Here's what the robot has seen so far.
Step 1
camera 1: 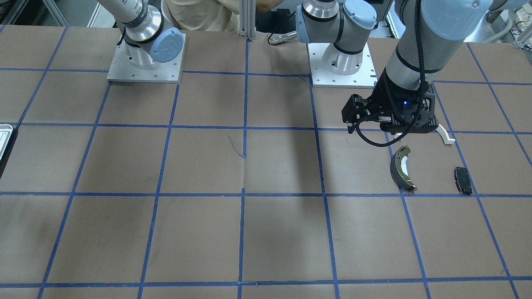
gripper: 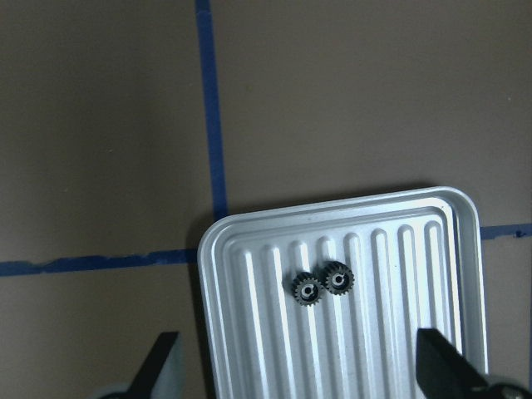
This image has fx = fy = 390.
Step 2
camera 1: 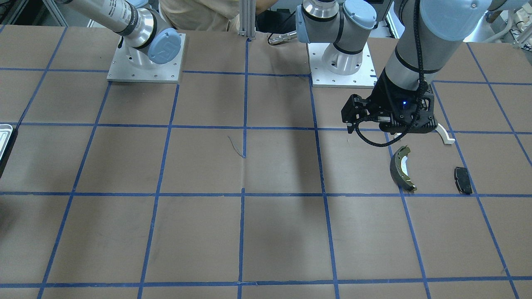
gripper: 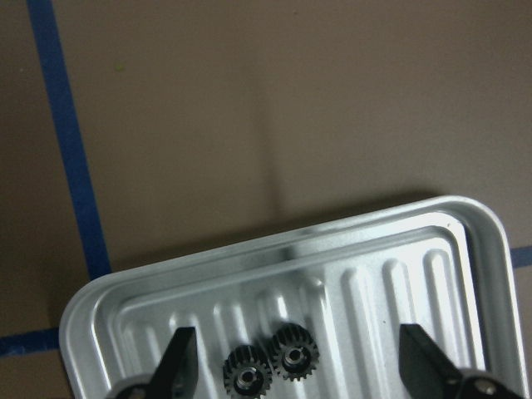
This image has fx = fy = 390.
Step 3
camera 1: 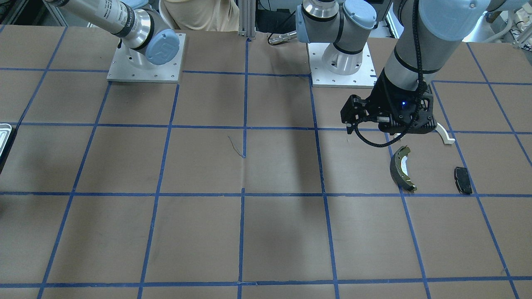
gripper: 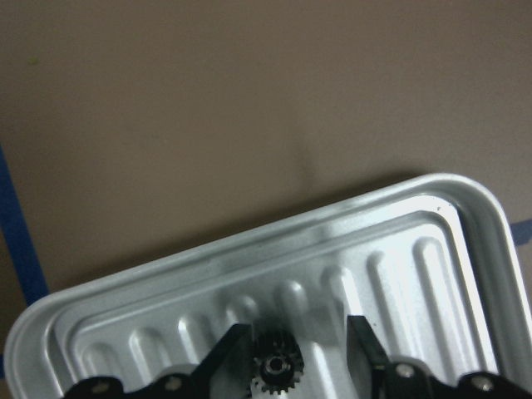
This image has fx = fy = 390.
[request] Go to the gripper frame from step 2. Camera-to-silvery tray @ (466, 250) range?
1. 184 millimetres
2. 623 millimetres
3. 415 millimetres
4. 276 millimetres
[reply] 1
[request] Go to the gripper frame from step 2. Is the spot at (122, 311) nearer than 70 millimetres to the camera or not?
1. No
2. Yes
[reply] 1
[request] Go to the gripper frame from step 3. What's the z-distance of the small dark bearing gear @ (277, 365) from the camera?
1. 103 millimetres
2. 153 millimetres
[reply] 2
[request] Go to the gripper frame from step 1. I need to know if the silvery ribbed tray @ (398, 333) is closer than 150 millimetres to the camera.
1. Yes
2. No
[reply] 2
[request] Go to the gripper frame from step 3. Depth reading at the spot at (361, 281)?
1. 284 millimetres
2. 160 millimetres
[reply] 2
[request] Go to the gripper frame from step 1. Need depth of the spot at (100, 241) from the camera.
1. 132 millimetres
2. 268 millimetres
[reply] 2
